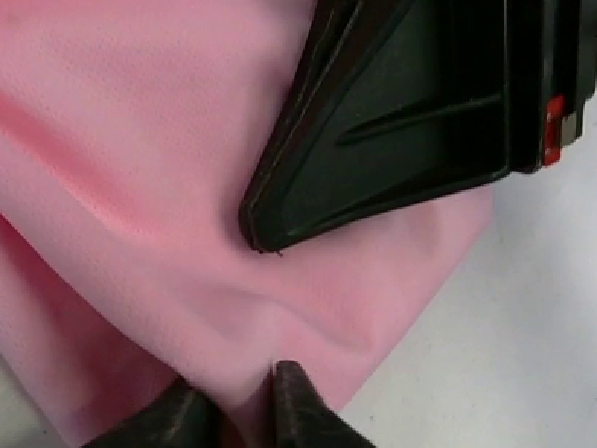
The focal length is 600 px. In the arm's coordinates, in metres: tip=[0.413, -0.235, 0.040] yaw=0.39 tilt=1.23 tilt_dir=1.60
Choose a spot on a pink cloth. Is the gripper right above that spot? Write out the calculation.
Pink cloth: pixel (60, 105)
Spot straight below the gripper: (245, 373)
Error right in the image ≈ -0.051 m
Error up in the image ≈ 0.055 m
Image right, in the arm's axes = (cos(yaw), sin(yaw)) = (cos(0.39), sin(0.39)) = (0.925, 0.380)
Image up, in the arm's axes = (-sin(yaw), cos(yaw)) = (-0.380, 0.925)
Move = error right * image right + error up * image up = -0.051 * (0.925, 0.380) + 0.055 * (-0.380, 0.925) = (-0.068, 0.031) m
Target = tip + move = (0.413, -0.235) + (-0.068, 0.031) = (0.345, -0.204) m
Length of the move = sqrt((-0.068)^2 + 0.031^2) = 0.075 m
Lined up (within 0.02 m)? 0.075 >= 0.02, so no
